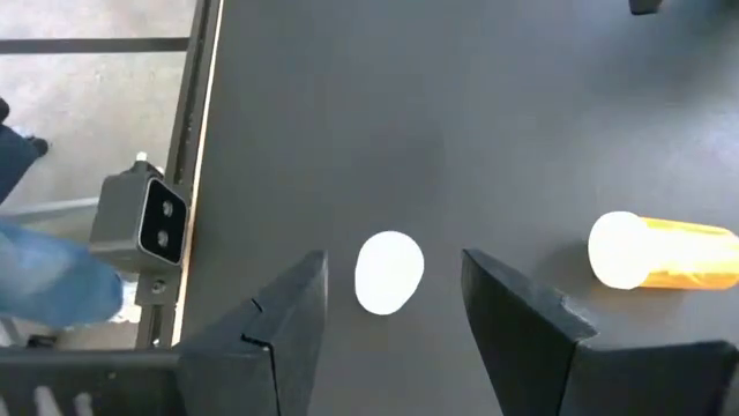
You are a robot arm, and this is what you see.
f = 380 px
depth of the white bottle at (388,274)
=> The camera is 18.3 centimeters from the white bottle at (388,274).
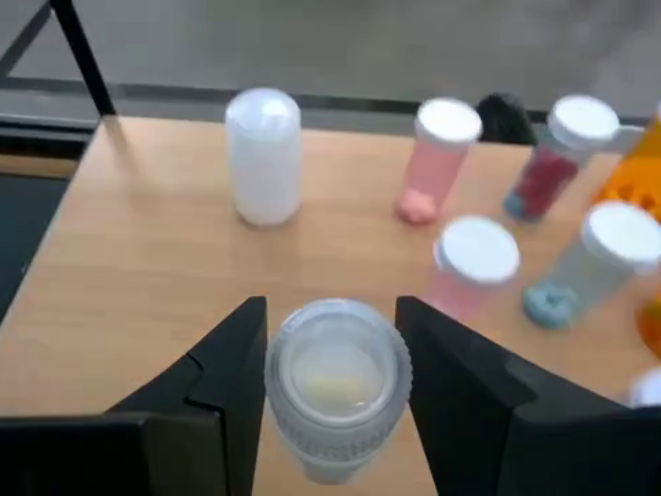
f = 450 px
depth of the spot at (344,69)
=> The camera is 176.0 centimeters from the spot at (344,69).
